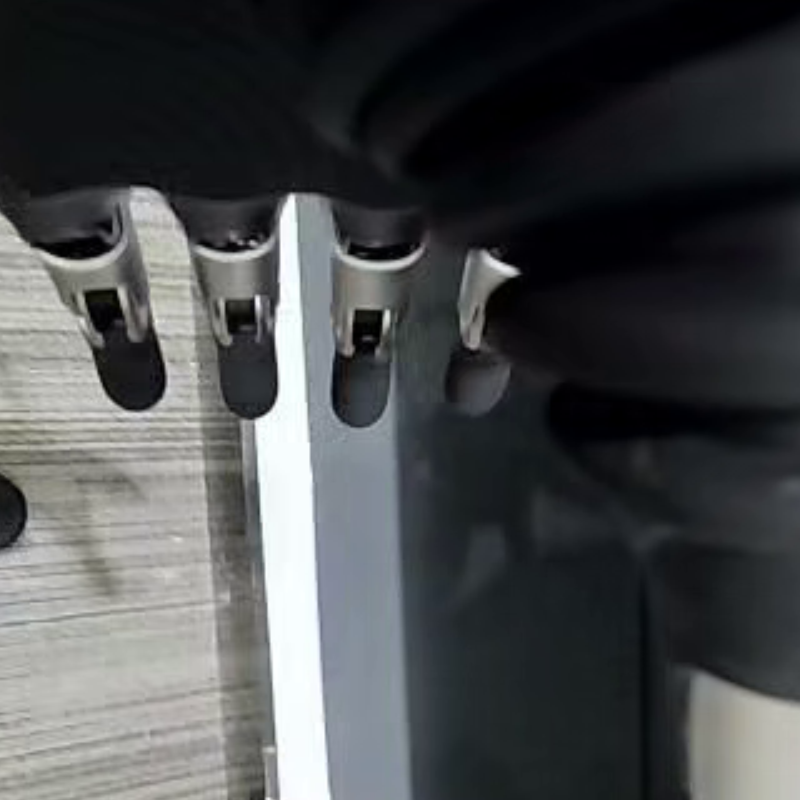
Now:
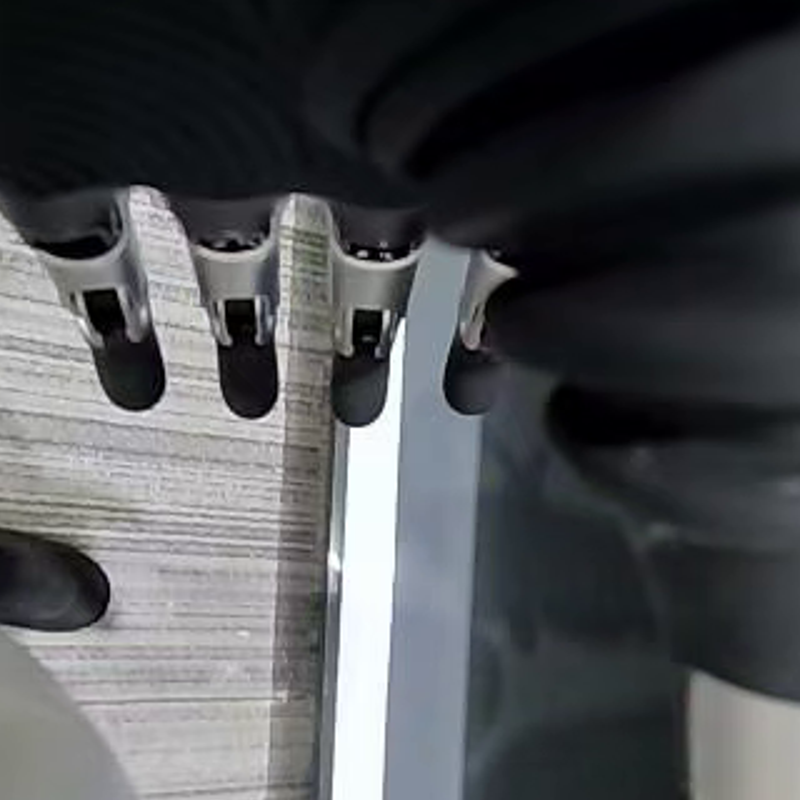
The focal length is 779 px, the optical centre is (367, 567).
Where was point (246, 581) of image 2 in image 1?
[172, 484]
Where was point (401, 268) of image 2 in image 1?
on the gripper
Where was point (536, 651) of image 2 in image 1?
[465, 520]
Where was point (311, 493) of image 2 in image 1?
hidden
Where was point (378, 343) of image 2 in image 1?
on the gripper
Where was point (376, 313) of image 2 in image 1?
on the gripper
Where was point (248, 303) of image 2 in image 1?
on the gripper
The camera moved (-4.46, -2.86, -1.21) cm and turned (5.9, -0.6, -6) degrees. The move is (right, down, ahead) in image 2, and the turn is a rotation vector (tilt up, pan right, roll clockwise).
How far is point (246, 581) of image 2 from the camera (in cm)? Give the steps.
Match in image 1: (172, 484)
Lens distortion: small
With the camera's turn undone = (172, 484) rotated by (-5.9, 0.6, 6) degrees = (187, 545)
Shift in x = 187 - 246 = -59 px
Pixels from centre = 187 - 367 = -180 px
Depth = (focal length * move right - pixels from centre * move ahead) / shift = (779 * (-4.46) - (-180) * (-1.21)) / (-59) = (-3474.34 - 217.8) / (-59) = -3692.14 / (-59) = 62.6 cm
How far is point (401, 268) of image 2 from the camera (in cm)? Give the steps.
Match in image 1: it moves with the camera, so can't triangulate
Depth ~ 14.2 cm
